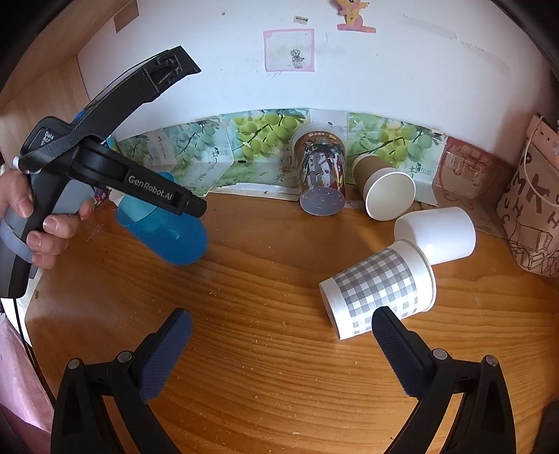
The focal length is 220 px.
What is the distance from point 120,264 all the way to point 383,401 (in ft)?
1.250

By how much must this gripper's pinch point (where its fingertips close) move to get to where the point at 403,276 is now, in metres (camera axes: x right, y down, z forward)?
(0.090, -0.013, 0.013)

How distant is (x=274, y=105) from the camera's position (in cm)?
28.7

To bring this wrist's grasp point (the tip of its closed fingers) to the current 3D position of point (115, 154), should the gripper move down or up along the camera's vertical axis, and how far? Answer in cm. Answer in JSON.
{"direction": "up", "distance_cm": 8.6}

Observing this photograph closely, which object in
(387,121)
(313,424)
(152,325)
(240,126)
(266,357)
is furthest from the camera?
(240,126)

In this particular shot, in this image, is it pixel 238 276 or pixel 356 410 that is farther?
pixel 238 276

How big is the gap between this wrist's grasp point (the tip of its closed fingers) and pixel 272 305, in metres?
0.085

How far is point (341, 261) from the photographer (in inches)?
9.18

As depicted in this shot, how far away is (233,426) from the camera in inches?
5.38

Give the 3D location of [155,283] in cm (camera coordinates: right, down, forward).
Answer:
(-16.2, 4.8, 24.0)

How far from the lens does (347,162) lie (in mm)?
314

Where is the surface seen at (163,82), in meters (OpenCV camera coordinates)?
(-0.076, -0.104, 0.091)

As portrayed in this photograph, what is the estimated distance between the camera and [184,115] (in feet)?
1.081

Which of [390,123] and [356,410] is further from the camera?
[390,123]

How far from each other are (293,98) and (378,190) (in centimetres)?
18.8

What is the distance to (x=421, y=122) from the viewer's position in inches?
9.03

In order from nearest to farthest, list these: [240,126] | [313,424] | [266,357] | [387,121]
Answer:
[313,424] → [266,357] → [387,121] → [240,126]

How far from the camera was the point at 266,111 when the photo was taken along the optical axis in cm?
29.7

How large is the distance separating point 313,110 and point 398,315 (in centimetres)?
29.1

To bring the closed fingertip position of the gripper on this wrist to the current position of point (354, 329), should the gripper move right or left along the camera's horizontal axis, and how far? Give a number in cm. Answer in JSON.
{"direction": "right", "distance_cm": 5.2}

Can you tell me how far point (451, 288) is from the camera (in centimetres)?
19.0

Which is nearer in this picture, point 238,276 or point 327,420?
point 327,420

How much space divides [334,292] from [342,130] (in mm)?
254

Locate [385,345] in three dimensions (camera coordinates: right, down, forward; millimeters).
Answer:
(50, 48, 88)

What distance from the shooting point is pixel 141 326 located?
204 mm

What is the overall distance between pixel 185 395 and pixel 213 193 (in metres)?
0.297

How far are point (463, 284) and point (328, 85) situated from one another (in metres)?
0.318
